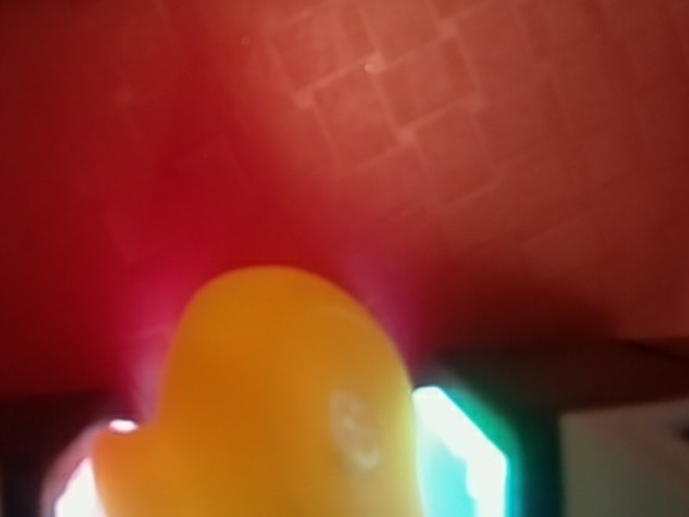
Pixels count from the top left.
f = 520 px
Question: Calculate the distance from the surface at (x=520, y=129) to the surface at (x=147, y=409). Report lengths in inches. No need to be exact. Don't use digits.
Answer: two inches

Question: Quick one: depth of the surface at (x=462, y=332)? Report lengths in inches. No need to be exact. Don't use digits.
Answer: three inches

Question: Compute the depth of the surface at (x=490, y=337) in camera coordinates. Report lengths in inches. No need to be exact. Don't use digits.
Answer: three inches

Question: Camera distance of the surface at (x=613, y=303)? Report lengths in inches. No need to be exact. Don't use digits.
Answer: three inches

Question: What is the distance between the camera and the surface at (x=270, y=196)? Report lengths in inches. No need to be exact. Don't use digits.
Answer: two inches

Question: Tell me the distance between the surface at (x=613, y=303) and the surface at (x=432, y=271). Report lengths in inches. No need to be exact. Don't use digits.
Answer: one inch

